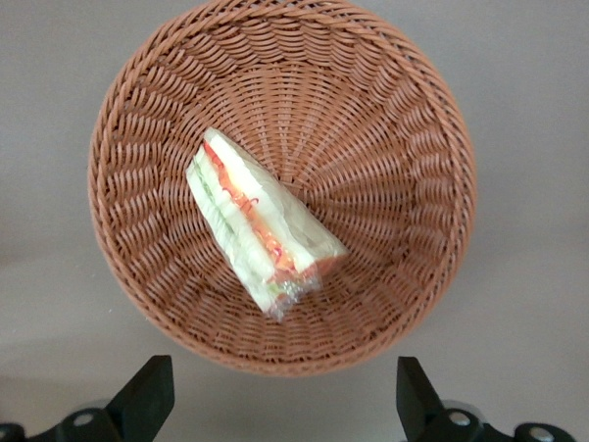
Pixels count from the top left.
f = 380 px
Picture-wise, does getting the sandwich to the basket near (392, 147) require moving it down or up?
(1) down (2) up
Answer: 2
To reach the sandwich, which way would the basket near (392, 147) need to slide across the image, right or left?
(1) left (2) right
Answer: 1
